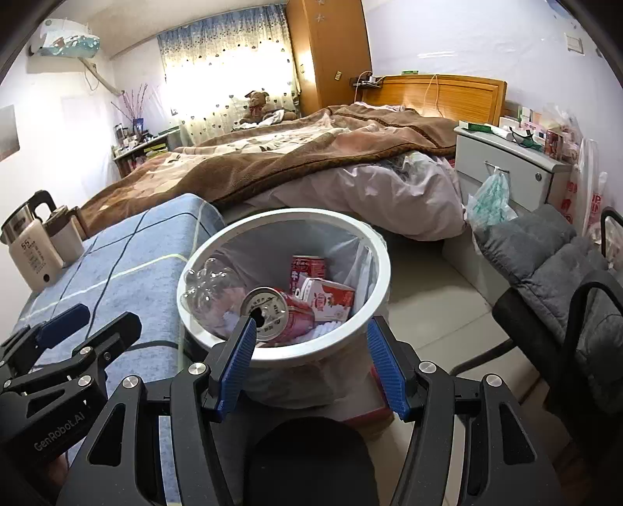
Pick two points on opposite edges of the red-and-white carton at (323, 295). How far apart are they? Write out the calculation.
Real size ≈ 5.5 cm
Edge pixels: (316, 322), (328, 280)
Size in pixels = √((328 - 316)² + (322 - 280)²) = 44 px
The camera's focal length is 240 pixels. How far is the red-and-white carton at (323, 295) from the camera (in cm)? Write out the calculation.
Distance from the camera = focal length · real size / size in pixels = 240 · 5.5 / 44 = 30.0 cm
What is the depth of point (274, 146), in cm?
103.8
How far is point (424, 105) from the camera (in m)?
1.114
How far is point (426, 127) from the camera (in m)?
0.827
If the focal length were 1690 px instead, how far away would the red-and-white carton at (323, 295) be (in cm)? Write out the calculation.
Distance from the camera = focal length · real size / size in pixels = 1690 · 5.5 / 44 = 211.2 cm
